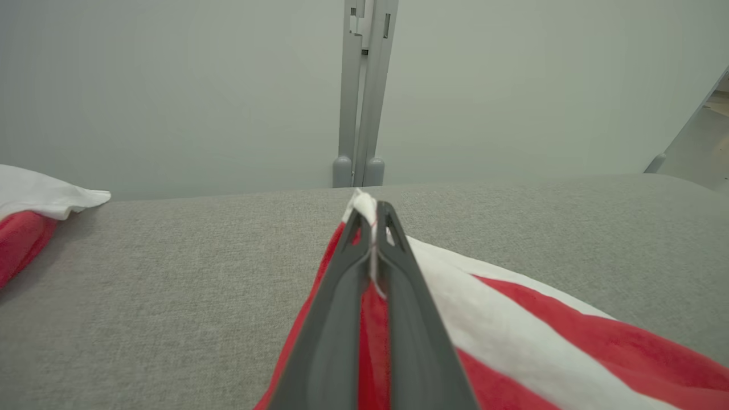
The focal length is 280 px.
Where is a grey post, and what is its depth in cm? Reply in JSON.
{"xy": [367, 113], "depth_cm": 52.7}
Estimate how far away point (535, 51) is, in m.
0.511
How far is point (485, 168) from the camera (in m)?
0.666
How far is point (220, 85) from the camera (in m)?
0.446
